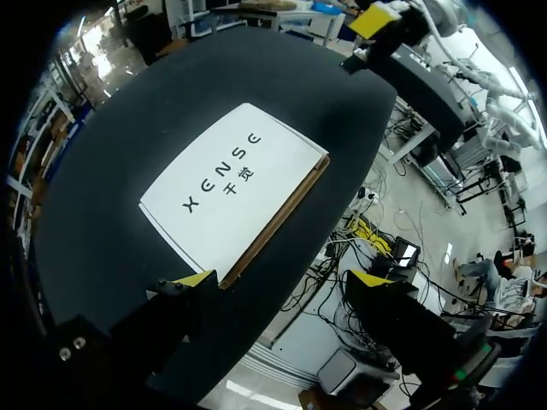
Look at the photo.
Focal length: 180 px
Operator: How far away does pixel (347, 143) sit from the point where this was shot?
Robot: Measured from the camera, pixel (347, 143) is 273 mm away.
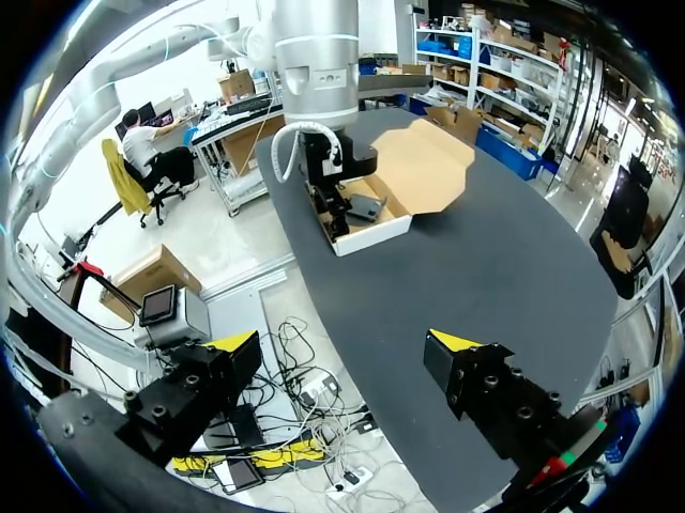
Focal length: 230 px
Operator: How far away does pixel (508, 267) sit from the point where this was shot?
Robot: Measured from the camera, pixel (508, 267) is 348 mm away.
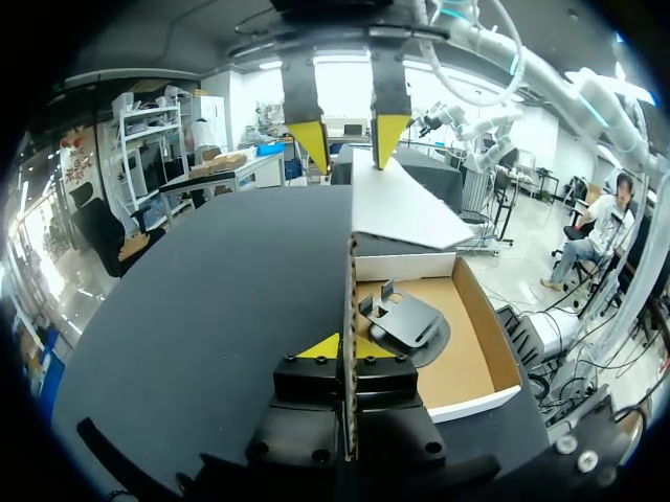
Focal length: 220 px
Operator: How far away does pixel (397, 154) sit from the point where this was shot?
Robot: Measured from the camera, pixel (397, 154) is 1405 mm away.
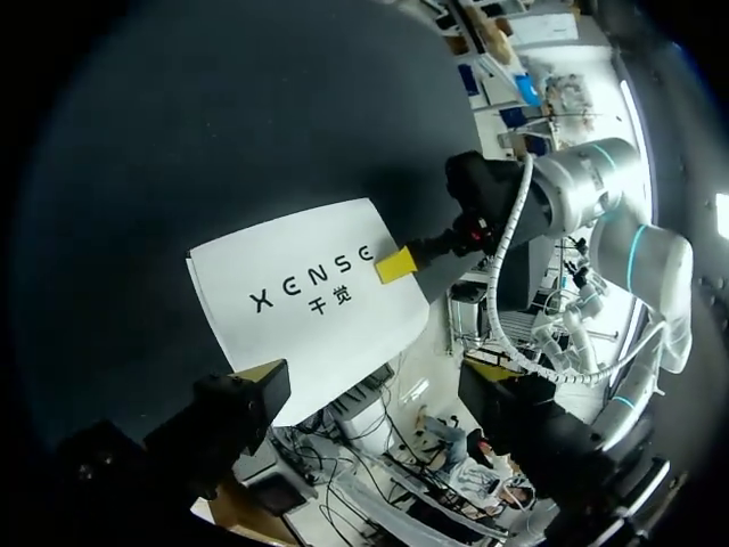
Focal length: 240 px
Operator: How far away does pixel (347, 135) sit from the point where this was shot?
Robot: Measured from the camera, pixel (347, 135) is 273 mm away.
